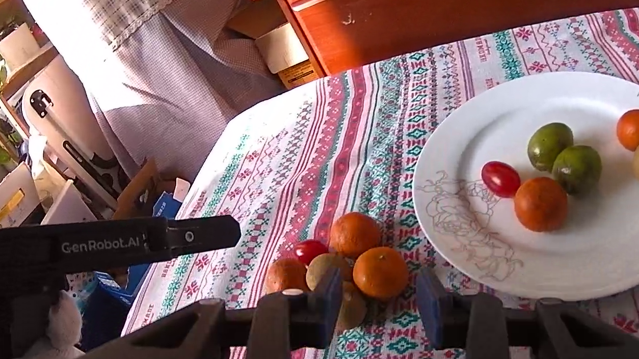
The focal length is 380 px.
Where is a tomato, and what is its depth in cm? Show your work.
Location: (501, 179)
Opposite edges: (489, 190), (512, 167)
Size in pixels = √((512 − 489)² + (190 − 167)²) = 33 px
True size ≈ 2.0 cm
Distance from the camera = focal length × true size ÷ size in pixels = 380 × 2.0 ÷ 33 = 23.0 cm
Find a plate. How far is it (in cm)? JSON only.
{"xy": [636, 251], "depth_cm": 16.1}
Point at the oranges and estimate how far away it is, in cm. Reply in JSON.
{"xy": [540, 203], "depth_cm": 18.9}
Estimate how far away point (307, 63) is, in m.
0.60
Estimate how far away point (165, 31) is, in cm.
48.9
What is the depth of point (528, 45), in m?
0.34
